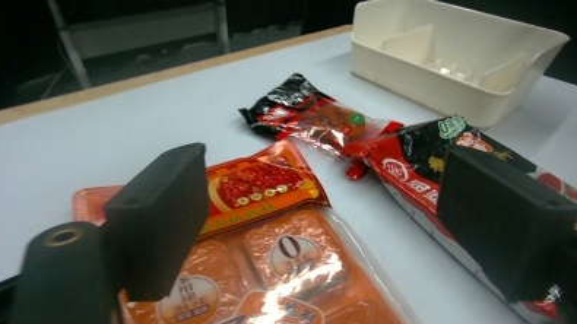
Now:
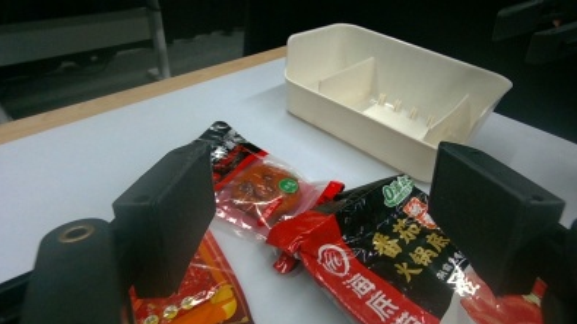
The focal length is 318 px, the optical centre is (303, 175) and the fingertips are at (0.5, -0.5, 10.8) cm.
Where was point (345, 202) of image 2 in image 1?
[405, 131]
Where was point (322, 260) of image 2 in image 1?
[386, 168]
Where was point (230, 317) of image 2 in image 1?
[315, 197]
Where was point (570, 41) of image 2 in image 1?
out of view
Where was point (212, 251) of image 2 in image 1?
[297, 159]
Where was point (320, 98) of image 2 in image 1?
[383, 55]
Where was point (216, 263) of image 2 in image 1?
[301, 167]
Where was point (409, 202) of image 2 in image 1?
[462, 136]
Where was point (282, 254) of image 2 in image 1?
[354, 162]
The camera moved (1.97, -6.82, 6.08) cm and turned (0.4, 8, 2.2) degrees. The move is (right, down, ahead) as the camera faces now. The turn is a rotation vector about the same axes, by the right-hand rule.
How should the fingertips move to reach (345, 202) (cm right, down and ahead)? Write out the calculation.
Match in image 1: (405, 131)
Lens distortion: small
Without the rotation = (405, 131) rotated by (-0.4, -8, -2.2) degrees = (356, 132)
Parallax in y = 132 - 202 = -70 px
Pixels from centre = 132 - 175 = -43 px
Depth = (focal length * move down - pixels from centre * move ahead) / parallax = (318 * (-6.82) - (-43) * 6.08) / (-70) = (-2168.76 - (-261.44)) / (-70) = -1907.32 / (-70) = 27.2 cm
Right of the camera = (x - centre x) * depth / focal length = (345 - 303) * 27.2 / 318 = 3.6 cm
Down from the camera = (y - centre y) * depth / focal length = (202 - 175) * 27.2 / 318 = 2.3 cm
Offset = (right, down, depth) - fingertips = (3.6, 2.3, 27.2) - (0.5, -0.5, 10.8) = (3.1, 2.8, 16.4) cm
Between the fingers? no
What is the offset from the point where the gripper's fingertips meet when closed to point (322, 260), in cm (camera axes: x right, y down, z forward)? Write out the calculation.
Match in image 1: (386, 168)
Lens distortion: small
Without the rotation = (386, 168) rotated by (-0.4, -8, -2.2) degrees = (340, 168)
Parallax in y = 168 - 260 = -92 px
Pixels from centre = 168 - 175 = -7 px
Depth = (focal length * move down - pixels from centre * move ahead) / parallax = (318 * (-6.82) - (-7) * 6.08) / (-92) = (-2168.76 - (-42.56)) / (-92) = -2126.2 / (-92) = 23.1 cm
Right of the camera = (x - centre x) * depth / focal length = (322 - 303) * 23.1 / 318 = 1.4 cm
Down from the camera = (y - centre y) * depth / focal length = (260 - 175) * 23.1 / 318 = 6.2 cm
Offset = (right, down, depth) - fingertips = (1.4, 6.2, 23.1) - (0.5, -0.5, 10.8) = (0.9, 6.7, 12.3) cm
Between the fingers? no
